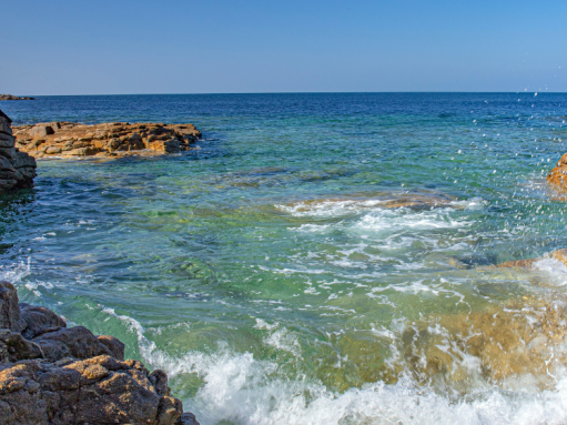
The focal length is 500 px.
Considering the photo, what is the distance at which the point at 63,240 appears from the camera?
1326 cm

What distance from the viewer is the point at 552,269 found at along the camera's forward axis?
8.33m

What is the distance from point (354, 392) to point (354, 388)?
0.10m

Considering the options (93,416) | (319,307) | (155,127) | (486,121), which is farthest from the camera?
(486,121)

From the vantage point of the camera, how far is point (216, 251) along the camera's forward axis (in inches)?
452

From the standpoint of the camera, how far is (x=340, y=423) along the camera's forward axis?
5.34 m

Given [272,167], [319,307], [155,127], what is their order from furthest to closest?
[155,127], [272,167], [319,307]

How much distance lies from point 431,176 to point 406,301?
505 inches

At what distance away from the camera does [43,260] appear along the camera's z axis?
458 inches

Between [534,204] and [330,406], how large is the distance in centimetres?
1119

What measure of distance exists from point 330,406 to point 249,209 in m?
10.1

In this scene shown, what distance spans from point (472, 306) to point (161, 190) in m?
14.2

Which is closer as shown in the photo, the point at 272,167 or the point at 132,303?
the point at 132,303

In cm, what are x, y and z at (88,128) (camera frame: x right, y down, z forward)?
(-1096, -487, 3257)

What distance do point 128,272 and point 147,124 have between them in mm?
24360

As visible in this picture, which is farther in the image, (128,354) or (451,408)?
(128,354)

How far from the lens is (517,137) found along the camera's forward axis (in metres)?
33.1

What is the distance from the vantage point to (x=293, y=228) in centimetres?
1305

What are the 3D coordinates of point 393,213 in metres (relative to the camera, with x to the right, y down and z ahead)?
(3.13, 0.04, 13.76)

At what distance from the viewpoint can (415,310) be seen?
7.47m

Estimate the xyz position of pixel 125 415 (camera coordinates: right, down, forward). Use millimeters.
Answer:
(-1064, 1438, 3792)

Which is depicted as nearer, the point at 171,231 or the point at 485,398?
the point at 485,398

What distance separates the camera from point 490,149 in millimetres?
27190
